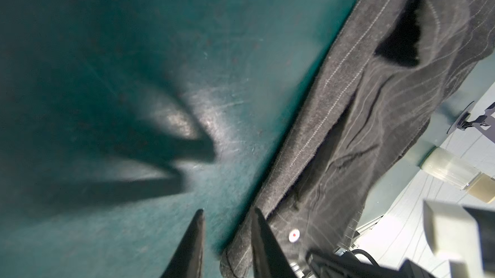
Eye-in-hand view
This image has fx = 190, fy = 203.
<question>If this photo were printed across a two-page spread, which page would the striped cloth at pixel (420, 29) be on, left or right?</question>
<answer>Right.</answer>
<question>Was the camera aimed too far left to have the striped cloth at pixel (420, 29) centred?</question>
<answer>Yes.</answer>
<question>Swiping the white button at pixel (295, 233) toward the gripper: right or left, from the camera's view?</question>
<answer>Left.</answer>
